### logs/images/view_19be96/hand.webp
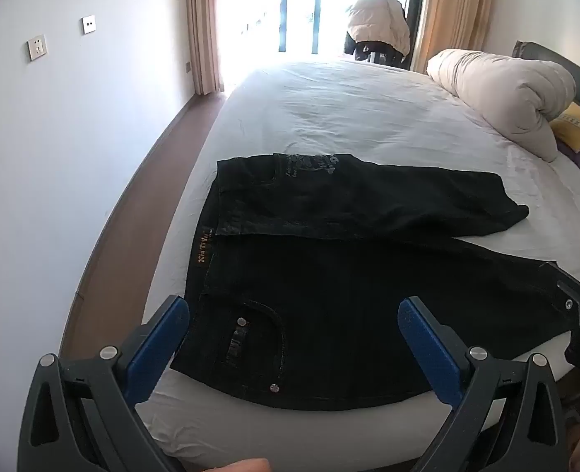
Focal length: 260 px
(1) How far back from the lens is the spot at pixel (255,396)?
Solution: approximately 22.7 cm
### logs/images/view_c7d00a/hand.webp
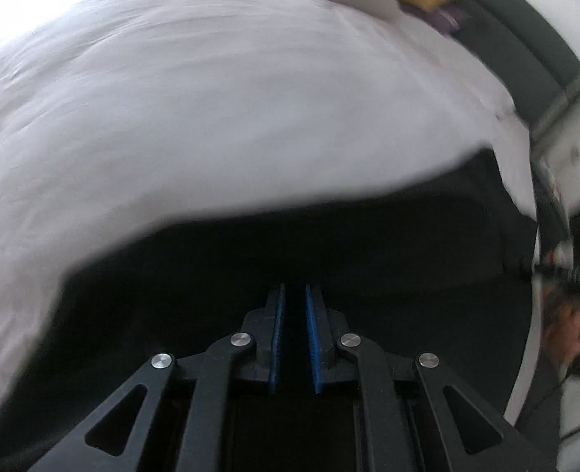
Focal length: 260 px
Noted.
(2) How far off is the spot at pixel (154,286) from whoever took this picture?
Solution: approximately 12.6 cm
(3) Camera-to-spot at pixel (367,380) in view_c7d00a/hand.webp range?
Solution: approximately 6.2 cm
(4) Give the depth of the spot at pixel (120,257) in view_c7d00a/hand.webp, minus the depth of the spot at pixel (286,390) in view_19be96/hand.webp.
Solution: -10.6 cm
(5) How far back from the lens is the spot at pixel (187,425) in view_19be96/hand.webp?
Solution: approximately 20.3 cm
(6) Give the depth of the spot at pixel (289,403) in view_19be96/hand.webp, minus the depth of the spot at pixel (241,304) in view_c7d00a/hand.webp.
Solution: 9.6 cm
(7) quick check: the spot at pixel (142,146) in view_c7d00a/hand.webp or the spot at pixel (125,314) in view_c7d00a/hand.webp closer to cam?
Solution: the spot at pixel (125,314) in view_c7d00a/hand.webp
